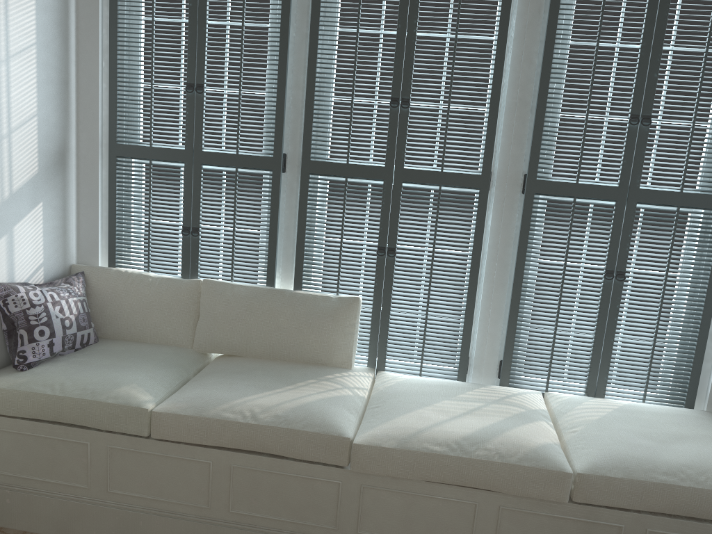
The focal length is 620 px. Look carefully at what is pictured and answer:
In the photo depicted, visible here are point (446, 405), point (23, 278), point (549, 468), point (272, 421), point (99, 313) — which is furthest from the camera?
point (99, 313)

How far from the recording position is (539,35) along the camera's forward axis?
2660mm

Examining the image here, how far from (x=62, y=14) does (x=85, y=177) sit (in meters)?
0.75

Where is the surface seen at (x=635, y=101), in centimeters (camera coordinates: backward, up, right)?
(-260, 70, 118)

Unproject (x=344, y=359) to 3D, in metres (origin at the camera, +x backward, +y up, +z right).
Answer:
(-2.85, -0.43, -0.05)

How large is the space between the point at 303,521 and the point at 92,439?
34.9 inches

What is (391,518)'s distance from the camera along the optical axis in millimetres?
2285

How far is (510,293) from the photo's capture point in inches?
113

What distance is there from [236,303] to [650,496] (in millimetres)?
1866

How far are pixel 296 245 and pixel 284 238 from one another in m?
0.09

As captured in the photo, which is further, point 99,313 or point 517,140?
point 99,313

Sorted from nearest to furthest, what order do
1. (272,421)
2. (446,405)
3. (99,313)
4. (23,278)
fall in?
(272,421)
(446,405)
(23,278)
(99,313)

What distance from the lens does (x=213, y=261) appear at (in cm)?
301

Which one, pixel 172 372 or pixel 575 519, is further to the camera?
pixel 172 372

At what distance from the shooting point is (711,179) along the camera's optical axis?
267 centimetres

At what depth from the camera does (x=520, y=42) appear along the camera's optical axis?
8.79ft

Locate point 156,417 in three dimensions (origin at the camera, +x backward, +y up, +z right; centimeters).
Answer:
(-234, -57, -76)

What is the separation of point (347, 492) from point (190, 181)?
160cm

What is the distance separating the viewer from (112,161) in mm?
2992

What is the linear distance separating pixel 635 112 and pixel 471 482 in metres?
1.67

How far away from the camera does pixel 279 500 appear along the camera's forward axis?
2341mm

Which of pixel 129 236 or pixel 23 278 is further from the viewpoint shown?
pixel 129 236

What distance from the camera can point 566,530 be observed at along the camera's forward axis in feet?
7.19
